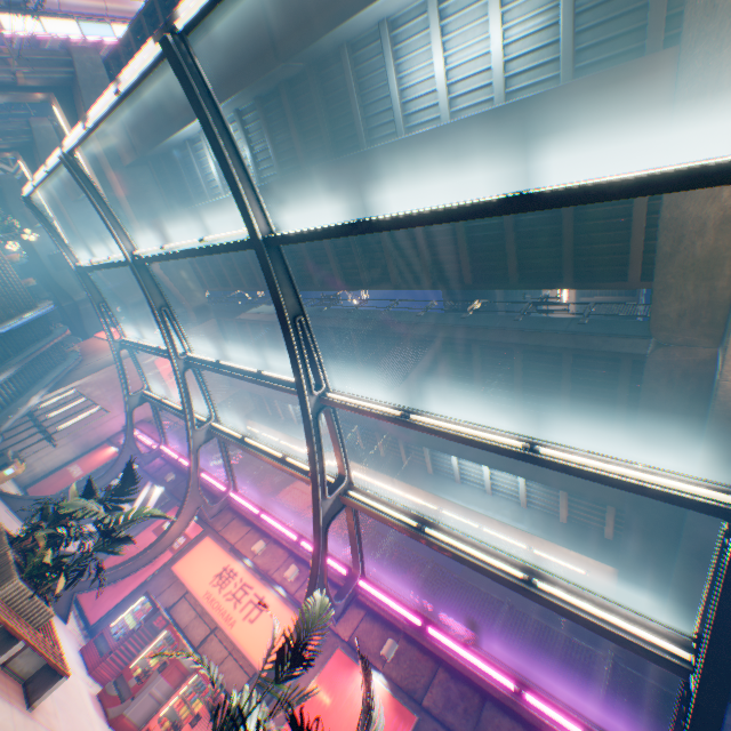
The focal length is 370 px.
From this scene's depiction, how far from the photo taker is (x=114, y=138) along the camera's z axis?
2270 centimetres

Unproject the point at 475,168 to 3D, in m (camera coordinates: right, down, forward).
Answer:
(3.21, -5.74, 10.64)

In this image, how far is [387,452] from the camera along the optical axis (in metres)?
23.7

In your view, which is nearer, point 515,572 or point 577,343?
point 515,572

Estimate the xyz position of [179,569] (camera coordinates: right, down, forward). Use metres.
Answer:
(-6.77, 7.44, 13.34)

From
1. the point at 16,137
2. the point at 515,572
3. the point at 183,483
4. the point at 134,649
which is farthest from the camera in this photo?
the point at 16,137

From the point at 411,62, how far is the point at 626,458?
15.0m

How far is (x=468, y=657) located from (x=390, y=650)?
2134 mm

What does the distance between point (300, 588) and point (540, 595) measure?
26.9 ft

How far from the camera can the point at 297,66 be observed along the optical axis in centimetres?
1347

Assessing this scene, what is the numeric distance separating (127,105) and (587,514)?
111ft

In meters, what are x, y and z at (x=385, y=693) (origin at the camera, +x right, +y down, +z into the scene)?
(0.48, 7.96, 8.86)

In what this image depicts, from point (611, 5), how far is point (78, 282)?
62390mm

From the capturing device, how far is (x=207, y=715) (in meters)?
8.62

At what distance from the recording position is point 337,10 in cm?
1089

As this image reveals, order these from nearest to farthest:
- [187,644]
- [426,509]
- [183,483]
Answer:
1. [187,644]
2. [183,483]
3. [426,509]

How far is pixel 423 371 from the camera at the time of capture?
1839cm

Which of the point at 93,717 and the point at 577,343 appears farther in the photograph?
the point at 577,343

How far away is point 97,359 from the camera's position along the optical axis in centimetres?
2630

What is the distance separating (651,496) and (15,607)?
1043cm

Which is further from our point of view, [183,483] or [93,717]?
[183,483]

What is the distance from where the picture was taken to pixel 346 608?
33.8 ft

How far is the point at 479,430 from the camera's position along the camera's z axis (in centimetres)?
627
